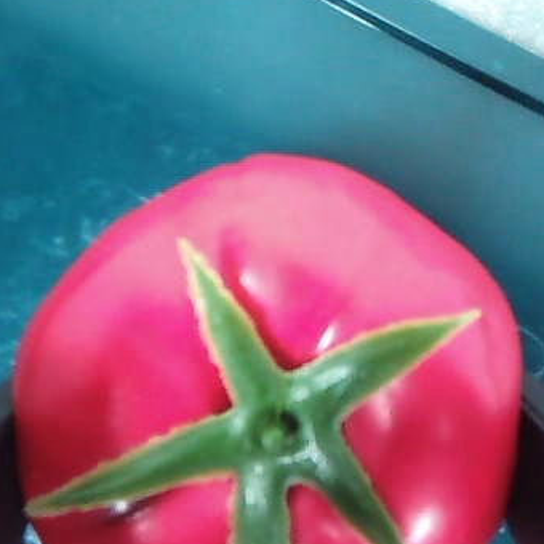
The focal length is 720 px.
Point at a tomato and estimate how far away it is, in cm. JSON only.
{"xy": [268, 381], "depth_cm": 8.2}
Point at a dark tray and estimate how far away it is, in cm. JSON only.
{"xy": [96, 29], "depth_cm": 16.9}
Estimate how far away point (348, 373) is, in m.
0.082
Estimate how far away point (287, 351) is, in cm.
8.5
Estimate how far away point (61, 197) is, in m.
0.162
